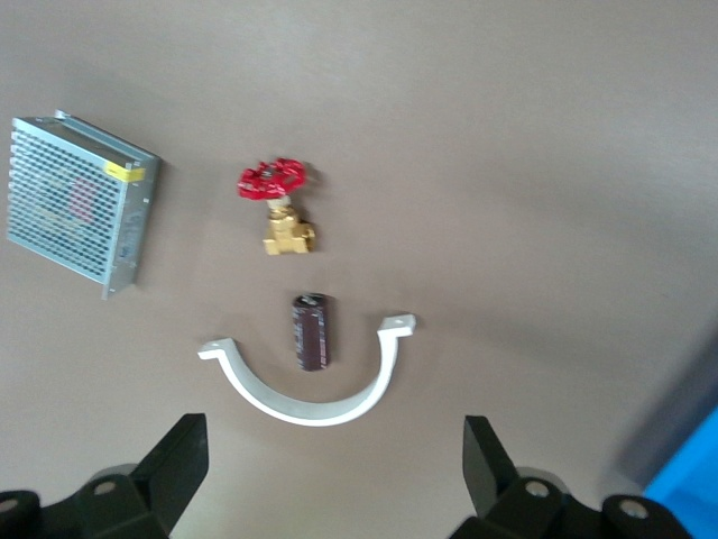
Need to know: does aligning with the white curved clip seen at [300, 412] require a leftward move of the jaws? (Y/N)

Y

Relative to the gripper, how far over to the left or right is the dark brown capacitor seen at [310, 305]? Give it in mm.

My estimate is 34 mm left.

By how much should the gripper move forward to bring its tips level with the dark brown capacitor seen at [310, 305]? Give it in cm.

I'd say 20 cm.

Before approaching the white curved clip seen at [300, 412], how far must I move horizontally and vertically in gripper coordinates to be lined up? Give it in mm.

Shift 49 mm left and 90 mm down.

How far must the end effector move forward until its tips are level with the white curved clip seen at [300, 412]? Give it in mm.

240 mm.

